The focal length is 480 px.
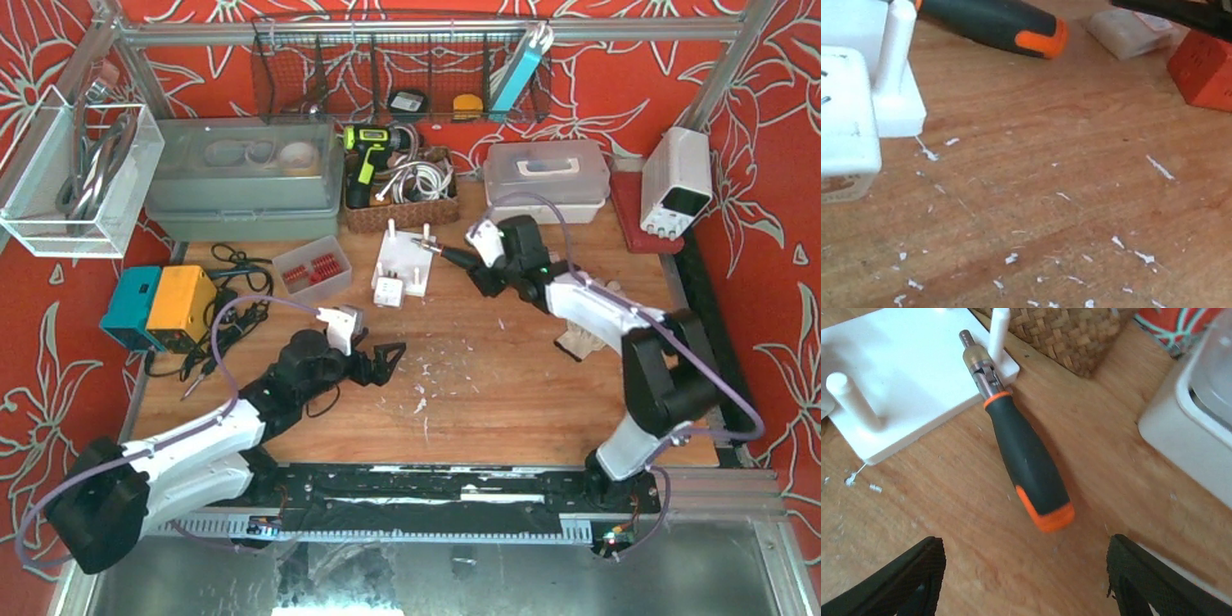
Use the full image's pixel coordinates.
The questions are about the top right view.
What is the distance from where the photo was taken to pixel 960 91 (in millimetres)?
331

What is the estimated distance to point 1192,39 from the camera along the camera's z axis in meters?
0.43

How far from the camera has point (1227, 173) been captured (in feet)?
1.26

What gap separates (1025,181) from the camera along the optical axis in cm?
29.7

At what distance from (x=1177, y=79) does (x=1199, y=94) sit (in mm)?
34

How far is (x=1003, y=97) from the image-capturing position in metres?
0.34

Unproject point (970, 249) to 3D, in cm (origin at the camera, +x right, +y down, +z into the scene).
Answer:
(-2.9, 5.1, 25.0)

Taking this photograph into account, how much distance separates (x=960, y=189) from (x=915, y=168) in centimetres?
2.8

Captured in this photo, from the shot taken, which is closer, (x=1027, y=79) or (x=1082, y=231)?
(x=1082, y=231)

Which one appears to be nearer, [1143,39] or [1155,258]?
[1155,258]

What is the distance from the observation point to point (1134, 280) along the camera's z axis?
27.3 cm

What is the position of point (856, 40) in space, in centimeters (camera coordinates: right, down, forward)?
(-10.4, -6.9, 30.6)

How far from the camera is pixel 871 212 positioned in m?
0.24

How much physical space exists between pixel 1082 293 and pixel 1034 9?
223 millimetres

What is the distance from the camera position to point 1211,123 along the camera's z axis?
426mm

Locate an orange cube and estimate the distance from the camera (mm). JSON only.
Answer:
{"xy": [1219, 70], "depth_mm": 401}

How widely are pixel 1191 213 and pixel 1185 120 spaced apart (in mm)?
112

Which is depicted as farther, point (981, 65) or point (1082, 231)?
point (981, 65)
